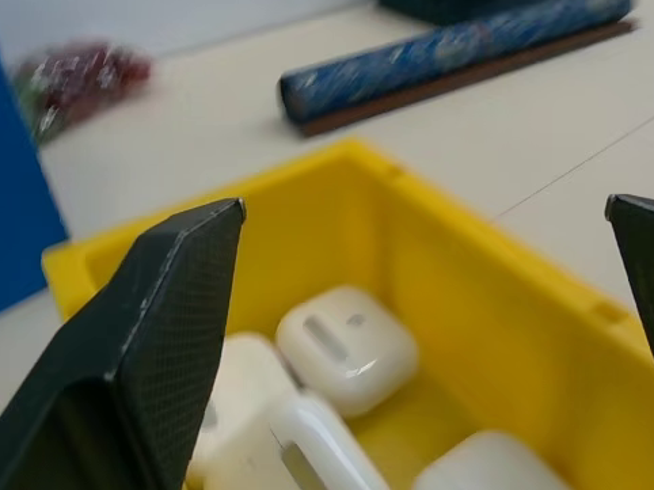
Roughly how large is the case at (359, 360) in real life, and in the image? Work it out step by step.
Real span ≈ 5.1 cm
Edge pixels: (309, 298), (388, 397)
Span in the image = sqrt((388 - 309)^2 + (397 - 298)^2) = 127 px
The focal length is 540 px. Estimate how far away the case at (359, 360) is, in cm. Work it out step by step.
Distance = focal length * real span / span in the image = 540 * 5.1 / 127 = 21.7 cm
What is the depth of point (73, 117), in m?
0.434
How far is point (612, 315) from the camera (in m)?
0.140
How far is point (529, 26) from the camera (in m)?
0.507
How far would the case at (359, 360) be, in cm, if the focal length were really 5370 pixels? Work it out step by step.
Distance = focal length * real span / span in the image = 5370 * 5.1 / 127 = 215.6 cm
